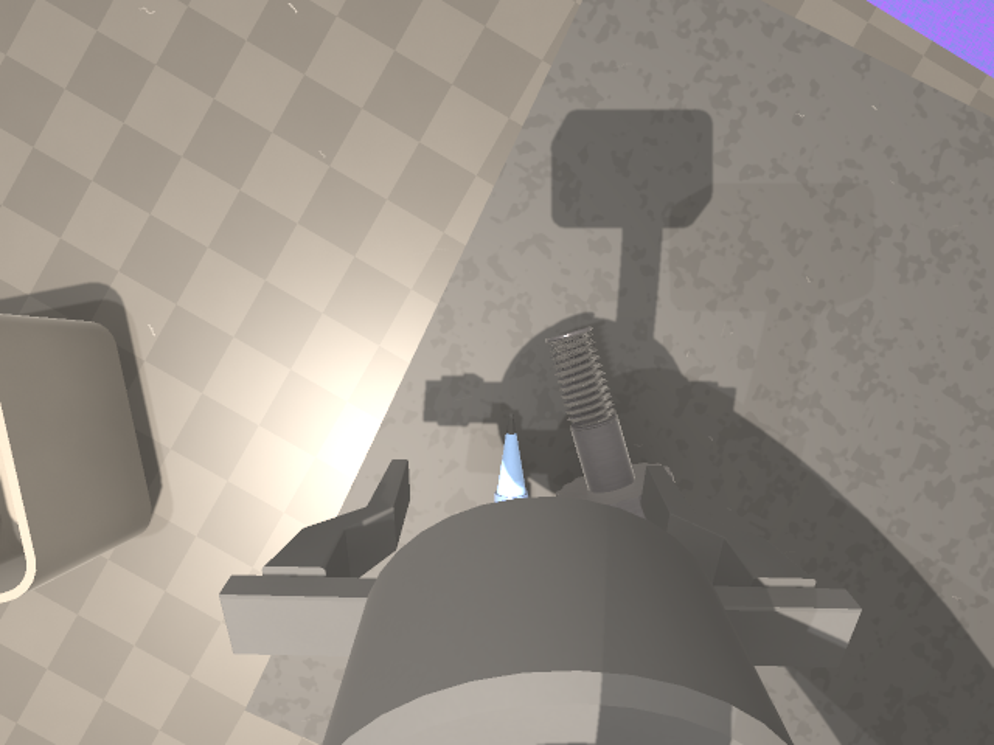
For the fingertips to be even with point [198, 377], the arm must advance 8.2 cm.
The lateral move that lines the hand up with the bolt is 2.9 cm right.
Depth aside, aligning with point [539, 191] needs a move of 1.0 cm right and 7.6 cm up.
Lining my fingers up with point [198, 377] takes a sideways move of 14.3 cm left.
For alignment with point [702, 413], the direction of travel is right.
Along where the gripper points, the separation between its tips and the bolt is 4.6 cm.
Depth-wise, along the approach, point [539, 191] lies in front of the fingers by 11.3 cm.
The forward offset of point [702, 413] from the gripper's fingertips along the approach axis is 7.9 cm.
